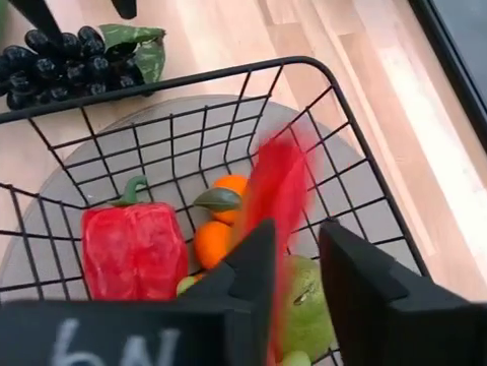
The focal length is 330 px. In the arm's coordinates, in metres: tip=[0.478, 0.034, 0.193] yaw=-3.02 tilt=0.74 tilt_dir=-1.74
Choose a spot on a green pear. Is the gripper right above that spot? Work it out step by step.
Green pear: pixel (297, 306)
Where the gripper would land: (220, 276)
Gap right in the picture ≈ 0.040 m
Gap up in the picture ≈ -0.024 m
Picture right, in the arm's axes = (cos(yaw), sin(yaw)) = (cos(-3.02), sin(-3.02)) = (-0.993, -0.121)
Picture up, in the arm's axes = (-sin(yaw), cos(yaw)) = (0.121, -0.993)
Move = gap right × picture right + gap up × picture up = 0.040 × (-0.993, -0.121) + (-0.024) × (0.121, -0.993) = (-0.043, 0.019) m
Goal = tip + move = (0.478, 0.034) + (-0.043, 0.019) = (0.435, 0.053) m
Distance to move = √((-0.043)² + 0.019²) = 0.047 m
Lined up (within 0.02 m)? 0.047 ≥ 0.02, so no
